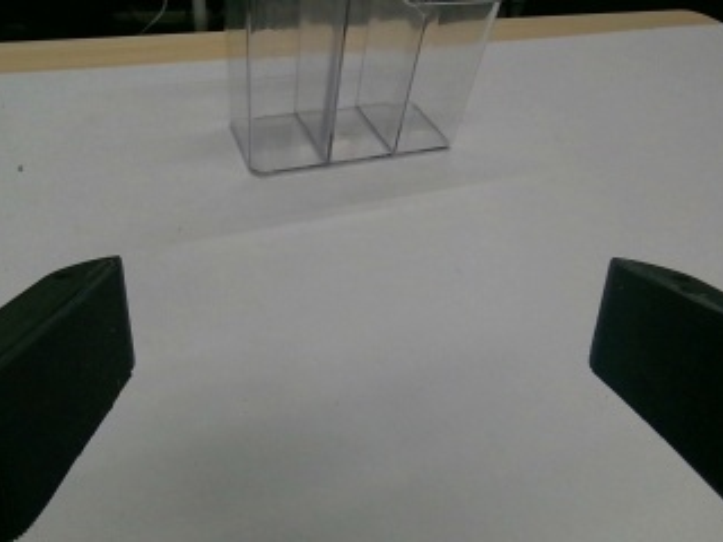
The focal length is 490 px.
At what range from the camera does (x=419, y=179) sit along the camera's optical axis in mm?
280

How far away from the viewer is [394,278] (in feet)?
0.740

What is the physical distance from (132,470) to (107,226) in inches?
4.63

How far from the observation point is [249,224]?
0.774ft

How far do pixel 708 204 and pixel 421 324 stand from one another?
212 mm

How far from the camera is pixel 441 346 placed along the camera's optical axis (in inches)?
8.04

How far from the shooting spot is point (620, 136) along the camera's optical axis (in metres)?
0.345

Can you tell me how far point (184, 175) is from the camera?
254mm

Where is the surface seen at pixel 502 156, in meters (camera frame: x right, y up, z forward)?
(0.086, 0.070, 0.307)

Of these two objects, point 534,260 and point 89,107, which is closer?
point 534,260

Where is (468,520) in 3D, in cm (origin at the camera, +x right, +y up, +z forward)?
(3.4, -8.0, 16.0)

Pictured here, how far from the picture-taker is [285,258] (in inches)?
8.83

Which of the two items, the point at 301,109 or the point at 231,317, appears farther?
the point at 301,109

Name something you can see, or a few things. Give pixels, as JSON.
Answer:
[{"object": "clear divided holder", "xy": [349, 95]}]

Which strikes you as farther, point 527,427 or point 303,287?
point 303,287

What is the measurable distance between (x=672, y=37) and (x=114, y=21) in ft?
5.008

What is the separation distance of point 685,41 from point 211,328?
530 mm

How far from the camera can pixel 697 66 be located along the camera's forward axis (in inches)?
17.66
